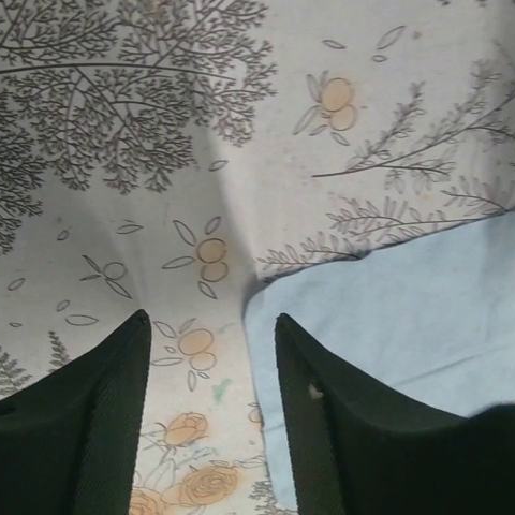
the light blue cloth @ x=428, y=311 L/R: right
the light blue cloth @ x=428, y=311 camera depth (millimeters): 191
